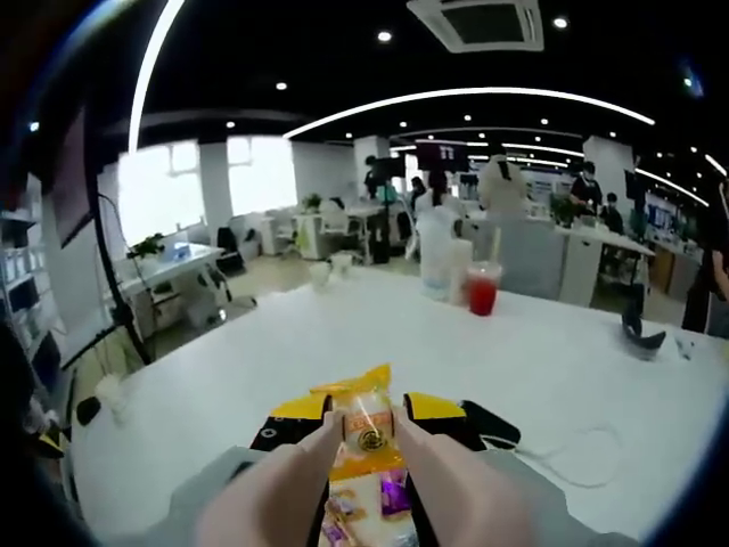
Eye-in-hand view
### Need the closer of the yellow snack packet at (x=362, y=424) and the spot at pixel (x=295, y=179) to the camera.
the yellow snack packet at (x=362, y=424)

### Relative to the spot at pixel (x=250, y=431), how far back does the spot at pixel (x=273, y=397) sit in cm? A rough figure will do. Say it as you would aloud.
eight centimetres

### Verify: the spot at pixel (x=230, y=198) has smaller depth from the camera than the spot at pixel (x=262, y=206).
yes

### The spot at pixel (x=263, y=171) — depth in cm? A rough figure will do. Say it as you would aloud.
four hundred fifty-four centimetres

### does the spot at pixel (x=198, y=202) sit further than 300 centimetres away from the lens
yes

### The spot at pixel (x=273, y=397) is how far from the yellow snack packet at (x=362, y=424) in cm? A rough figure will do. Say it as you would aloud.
thirty-four centimetres

